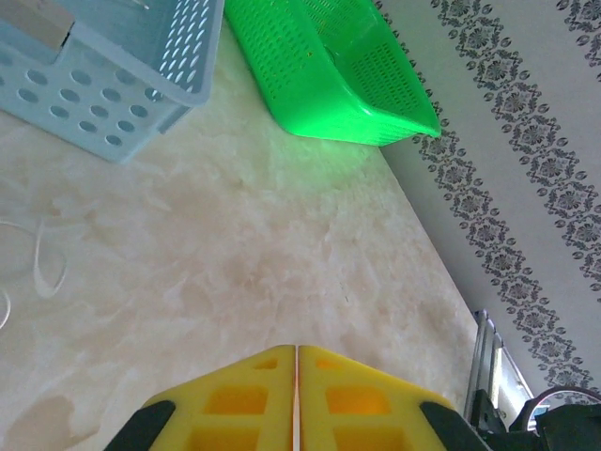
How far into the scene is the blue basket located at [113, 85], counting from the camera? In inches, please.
7.0 in.

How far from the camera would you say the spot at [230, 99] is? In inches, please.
14.2 in.

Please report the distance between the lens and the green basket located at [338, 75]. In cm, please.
32.4 cm.

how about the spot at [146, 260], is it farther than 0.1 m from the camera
Yep.

